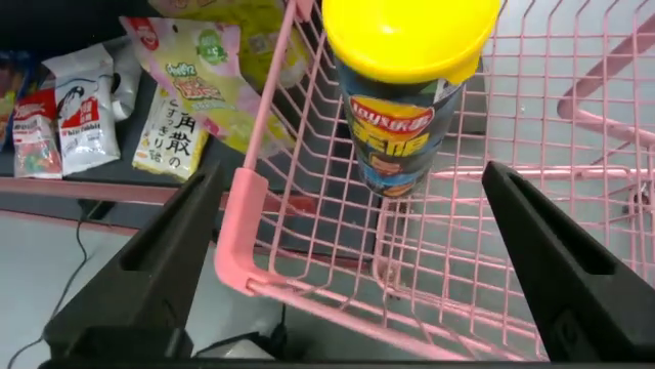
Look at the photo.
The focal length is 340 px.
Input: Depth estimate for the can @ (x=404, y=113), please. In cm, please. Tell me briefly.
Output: The depth of the can @ (x=404, y=113) is 15.7 centimeters.
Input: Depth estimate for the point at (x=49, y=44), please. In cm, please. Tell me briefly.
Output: The depth of the point at (x=49, y=44) is 71.8 centimeters.
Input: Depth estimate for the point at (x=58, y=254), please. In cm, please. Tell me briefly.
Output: The depth of the point at (x=58, y=254) is 119.7 centimeters.
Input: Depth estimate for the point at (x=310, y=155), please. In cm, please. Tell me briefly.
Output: The depth of the point at (x=310, y=155) is 47.9 centimeters.
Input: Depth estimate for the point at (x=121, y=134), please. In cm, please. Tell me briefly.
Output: The depth of the point at (x=121, y=134) is 59.5 centimeters.
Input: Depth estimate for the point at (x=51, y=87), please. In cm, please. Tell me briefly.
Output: The depth of the point at (x=51, y=87) is 65.3 centimeters.
